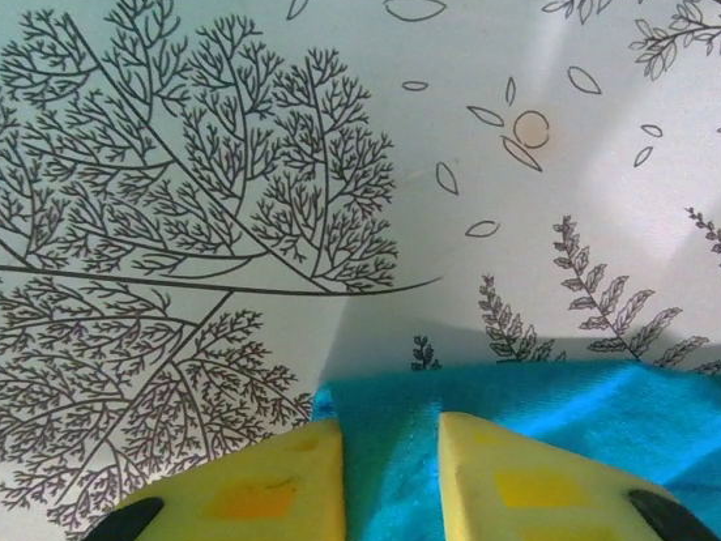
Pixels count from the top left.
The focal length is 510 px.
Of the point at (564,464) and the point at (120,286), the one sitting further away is the point at (120,286).
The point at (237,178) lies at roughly 9.4 cm from the camera.
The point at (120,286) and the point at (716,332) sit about 12.3 cm from each other.
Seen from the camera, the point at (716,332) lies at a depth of 10.7 cm.
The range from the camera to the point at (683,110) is 9.9 cm.
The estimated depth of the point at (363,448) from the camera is 9.7 cm.
